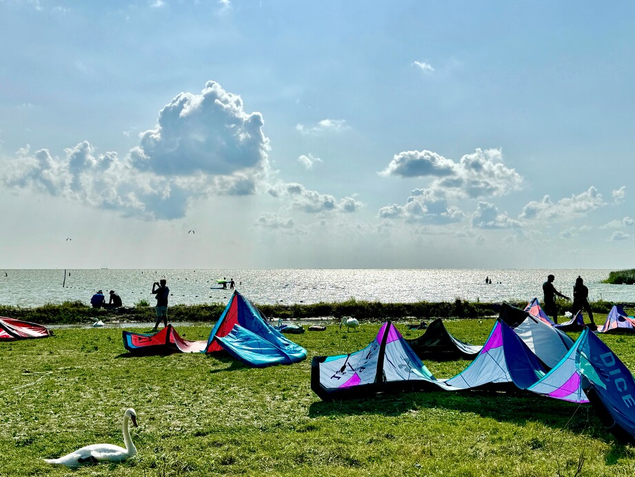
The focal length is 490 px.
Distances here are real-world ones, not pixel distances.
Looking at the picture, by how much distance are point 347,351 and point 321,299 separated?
168 feet

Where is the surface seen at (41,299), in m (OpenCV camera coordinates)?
(-34.50, 7.60, 60.98)

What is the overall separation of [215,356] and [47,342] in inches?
342

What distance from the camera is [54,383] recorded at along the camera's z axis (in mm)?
12109

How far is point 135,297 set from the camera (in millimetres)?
68373

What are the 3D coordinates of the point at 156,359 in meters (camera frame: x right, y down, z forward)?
(-5.04, 3.80, 15.25)

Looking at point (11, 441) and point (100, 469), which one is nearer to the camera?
point (100, 469)

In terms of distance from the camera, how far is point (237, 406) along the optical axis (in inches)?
385

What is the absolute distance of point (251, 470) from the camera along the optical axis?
6515mm

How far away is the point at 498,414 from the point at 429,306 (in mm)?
28022

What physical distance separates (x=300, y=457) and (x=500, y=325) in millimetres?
5997

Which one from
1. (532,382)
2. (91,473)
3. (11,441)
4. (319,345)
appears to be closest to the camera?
(91,473)

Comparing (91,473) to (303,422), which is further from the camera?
(303,422)

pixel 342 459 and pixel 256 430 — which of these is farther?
pixel 256 430

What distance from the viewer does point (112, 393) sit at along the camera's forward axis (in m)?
11.0

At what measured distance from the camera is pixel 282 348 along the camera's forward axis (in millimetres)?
15504

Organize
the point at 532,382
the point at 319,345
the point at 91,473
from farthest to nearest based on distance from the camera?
the point at 319,345 → the point at 532,382 → the point at 91,473

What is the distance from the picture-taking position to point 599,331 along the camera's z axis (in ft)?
68.3

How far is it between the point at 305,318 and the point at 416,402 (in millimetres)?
24738

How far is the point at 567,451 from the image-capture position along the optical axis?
7012 millimetres

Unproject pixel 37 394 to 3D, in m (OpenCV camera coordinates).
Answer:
(-6.30, 3.51, 10.99)

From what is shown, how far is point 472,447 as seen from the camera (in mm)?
7257

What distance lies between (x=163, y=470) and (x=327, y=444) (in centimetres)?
239
